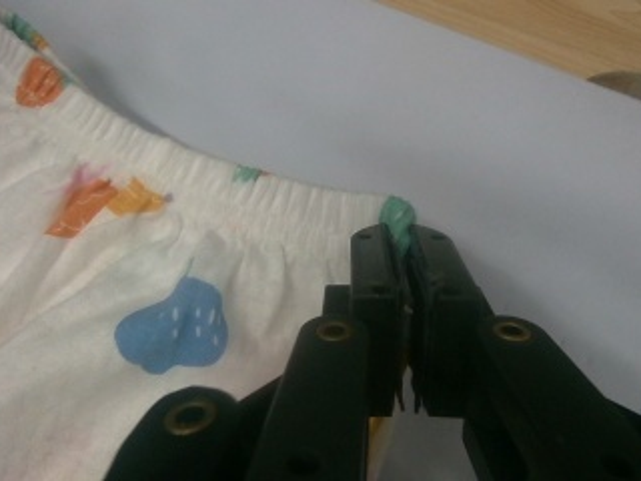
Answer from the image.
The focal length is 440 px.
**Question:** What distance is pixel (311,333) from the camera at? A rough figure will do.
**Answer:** About 71 millimetres.

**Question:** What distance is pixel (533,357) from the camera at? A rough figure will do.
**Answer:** About 62 millimetres.

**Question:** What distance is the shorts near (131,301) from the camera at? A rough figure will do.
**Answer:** About 115 millimetres.

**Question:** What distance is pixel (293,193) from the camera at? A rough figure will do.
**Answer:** About 134 millimetres.

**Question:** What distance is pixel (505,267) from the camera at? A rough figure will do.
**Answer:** About 130 millimetres.

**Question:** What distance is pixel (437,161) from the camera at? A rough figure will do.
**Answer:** About 151 millimetres.

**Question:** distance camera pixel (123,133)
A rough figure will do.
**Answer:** About 155 millimetres.

